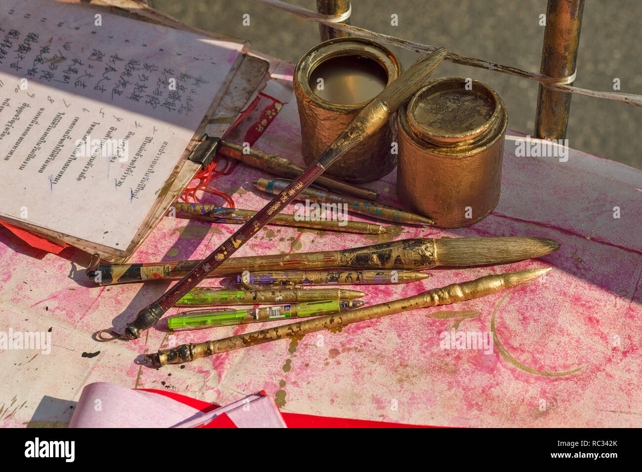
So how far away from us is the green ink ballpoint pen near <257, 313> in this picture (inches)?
27.4 inches.
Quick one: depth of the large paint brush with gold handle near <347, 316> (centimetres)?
Roughly 69.1 centimetres from the viewpoint.
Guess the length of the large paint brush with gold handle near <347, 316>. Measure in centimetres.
around 28.4 centimetres
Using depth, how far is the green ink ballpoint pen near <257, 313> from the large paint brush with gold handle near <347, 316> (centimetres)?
Roughly 6.3 centimetres in a straight line.
